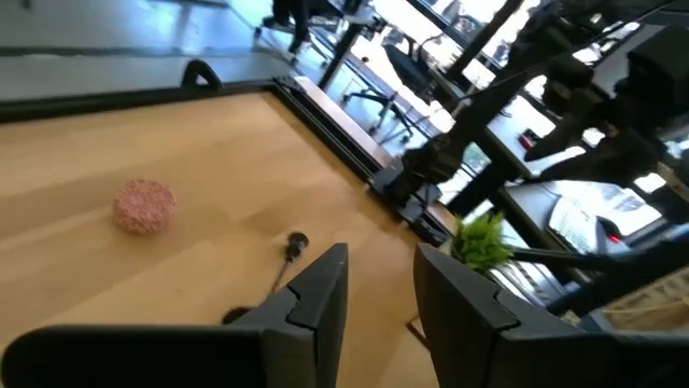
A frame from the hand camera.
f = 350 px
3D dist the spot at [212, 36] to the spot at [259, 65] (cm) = 39
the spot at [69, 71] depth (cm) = 160
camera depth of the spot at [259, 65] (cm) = 268
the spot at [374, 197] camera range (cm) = 72
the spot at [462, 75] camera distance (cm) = 113
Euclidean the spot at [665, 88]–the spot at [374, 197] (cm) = 50
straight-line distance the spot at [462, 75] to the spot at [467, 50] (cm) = 8
